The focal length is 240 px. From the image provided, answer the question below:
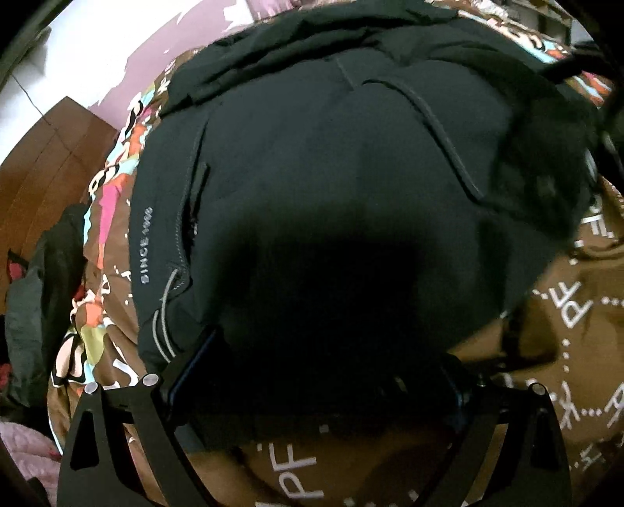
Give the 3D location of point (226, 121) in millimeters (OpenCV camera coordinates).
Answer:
(-67, -109, 154)

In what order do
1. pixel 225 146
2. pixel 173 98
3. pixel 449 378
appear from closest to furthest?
pixel 449 378
pixel 225 146
pixel 173 98

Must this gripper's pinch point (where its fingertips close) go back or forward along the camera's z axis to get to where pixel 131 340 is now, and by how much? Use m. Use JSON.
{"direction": "forward", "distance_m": 0.042}

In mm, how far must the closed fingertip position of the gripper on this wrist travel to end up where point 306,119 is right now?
126

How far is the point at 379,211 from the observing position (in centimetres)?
10.4

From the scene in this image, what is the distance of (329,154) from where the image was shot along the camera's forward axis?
0.117 m

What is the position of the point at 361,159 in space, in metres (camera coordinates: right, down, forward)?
(0.024, -0.052, 0.111)

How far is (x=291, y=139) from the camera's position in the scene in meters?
0.129

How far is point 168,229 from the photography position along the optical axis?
0.443ft

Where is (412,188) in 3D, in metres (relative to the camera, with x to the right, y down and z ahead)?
(0.047, -0.035, 0.104)

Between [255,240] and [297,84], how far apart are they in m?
0.142

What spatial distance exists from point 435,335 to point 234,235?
0.355ft

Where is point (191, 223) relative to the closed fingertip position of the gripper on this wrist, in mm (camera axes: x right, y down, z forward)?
(-75, -59, 3)

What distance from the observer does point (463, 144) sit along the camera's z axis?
10.2 cm

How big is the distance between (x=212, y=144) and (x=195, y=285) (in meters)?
0.102

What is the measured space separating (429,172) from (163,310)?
164 millimetres

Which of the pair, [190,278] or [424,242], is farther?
[190,278]

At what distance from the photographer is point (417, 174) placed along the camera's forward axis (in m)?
0.105

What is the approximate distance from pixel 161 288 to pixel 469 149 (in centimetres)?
19.9

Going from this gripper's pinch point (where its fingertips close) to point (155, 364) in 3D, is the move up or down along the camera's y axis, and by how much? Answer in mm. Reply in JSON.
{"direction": "down", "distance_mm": 30}

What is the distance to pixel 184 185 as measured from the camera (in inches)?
5.45

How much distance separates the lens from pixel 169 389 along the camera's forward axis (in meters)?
0.064

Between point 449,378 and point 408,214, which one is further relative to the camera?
point 408,214

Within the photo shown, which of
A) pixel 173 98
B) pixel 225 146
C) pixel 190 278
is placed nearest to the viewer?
pixel 190 278

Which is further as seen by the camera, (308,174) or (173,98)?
(173,98)

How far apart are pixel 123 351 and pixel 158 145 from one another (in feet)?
0.692

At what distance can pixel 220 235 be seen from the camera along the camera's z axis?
4.69 inches
